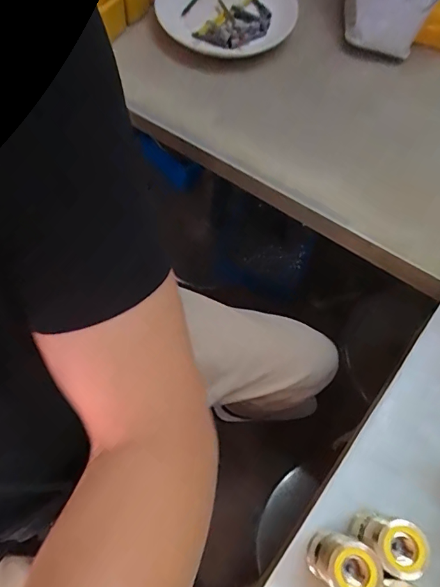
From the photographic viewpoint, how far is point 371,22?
23.48 inches

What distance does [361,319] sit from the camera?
1218 millimetres

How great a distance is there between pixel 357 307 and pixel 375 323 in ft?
0.214

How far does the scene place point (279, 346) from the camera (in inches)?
23.37

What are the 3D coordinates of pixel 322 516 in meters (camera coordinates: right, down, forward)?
(0.098, 0.216, 0.417)

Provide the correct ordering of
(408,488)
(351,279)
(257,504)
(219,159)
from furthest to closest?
1. (351,279)
2. (257,504)
3. (219,159)
4. (408,488)

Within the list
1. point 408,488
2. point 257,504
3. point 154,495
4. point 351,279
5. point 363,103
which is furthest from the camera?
point 351,279

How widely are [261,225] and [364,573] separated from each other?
42.38 inches

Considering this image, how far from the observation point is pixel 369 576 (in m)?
0.322

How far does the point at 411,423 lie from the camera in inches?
17.81

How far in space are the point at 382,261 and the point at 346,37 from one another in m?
0.333

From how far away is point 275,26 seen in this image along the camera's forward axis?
0.607 meters

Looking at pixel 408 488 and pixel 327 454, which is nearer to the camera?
pixel 408 488

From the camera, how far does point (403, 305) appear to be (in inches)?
44.14

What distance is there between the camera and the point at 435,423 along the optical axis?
17.91 inches

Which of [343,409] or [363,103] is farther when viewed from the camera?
[343,409]

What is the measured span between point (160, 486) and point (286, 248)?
112.9cm

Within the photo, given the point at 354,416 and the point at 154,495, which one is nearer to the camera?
the point at 154,495

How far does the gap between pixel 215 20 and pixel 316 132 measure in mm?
269

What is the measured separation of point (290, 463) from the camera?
3.629ft

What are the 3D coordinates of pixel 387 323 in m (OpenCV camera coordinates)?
(0.449, 0.082, 1.174)

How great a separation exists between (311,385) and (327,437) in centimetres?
50.4

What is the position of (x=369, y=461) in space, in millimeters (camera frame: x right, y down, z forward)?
(151, 171, 442)
